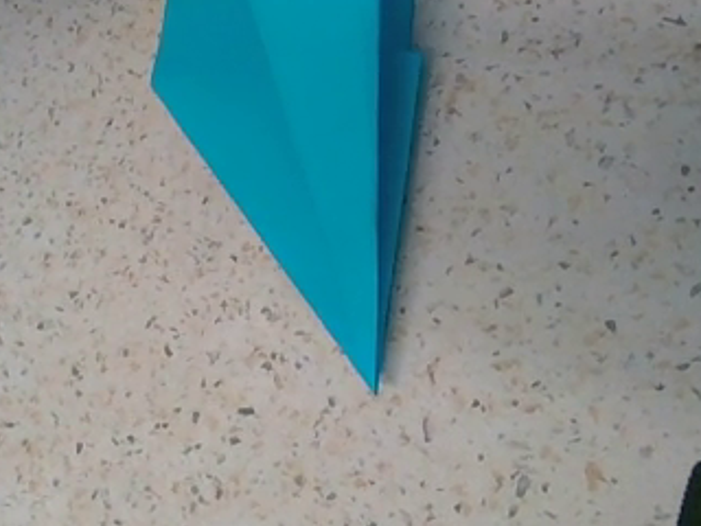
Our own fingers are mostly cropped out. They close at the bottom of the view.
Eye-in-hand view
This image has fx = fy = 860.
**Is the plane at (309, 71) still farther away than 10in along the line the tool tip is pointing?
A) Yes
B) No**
B)

